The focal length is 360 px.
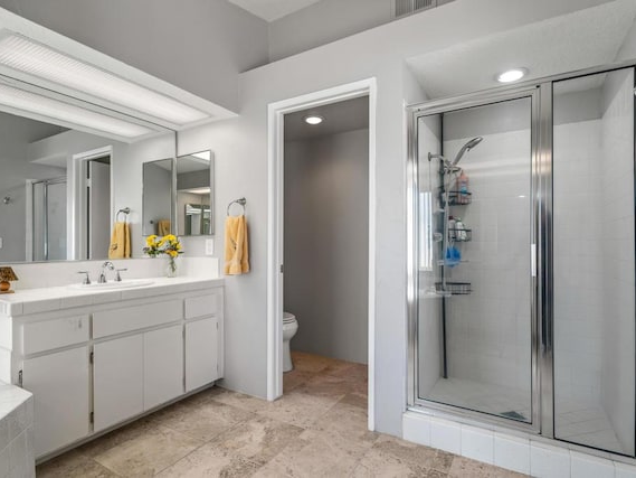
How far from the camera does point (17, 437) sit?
152cm

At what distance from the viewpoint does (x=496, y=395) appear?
2.12 metres

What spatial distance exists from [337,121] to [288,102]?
31.3 inches

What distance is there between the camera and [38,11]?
5.54ft

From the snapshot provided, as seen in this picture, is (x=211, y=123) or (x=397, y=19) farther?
(x=211, y=123)

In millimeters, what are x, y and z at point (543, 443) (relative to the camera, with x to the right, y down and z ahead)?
(1134, 1027, 1824)

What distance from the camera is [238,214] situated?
2825 mm

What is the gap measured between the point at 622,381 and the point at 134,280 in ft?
10.2

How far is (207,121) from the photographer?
117 inches

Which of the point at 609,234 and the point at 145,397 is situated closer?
the point at 609,234

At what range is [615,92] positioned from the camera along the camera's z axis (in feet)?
6.15

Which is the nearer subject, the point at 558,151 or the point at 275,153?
the point at 558,151

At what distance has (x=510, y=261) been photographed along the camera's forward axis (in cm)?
215

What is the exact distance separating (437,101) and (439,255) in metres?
0.94

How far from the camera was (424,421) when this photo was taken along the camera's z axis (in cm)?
207

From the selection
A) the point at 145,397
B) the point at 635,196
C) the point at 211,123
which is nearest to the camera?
the point at 635,196

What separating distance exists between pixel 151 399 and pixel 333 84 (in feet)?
7.70

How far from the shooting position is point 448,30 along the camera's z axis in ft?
6.62

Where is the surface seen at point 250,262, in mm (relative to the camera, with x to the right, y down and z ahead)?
(-510, 178, 2759)

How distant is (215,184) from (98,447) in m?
1.89

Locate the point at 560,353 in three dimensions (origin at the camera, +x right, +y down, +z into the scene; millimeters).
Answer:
(1308, 615, 1958)

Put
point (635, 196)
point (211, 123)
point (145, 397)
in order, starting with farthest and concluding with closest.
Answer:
point (211, 123) → point (145, 397) → point (635, 196)

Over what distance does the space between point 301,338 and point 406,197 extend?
7.62ft
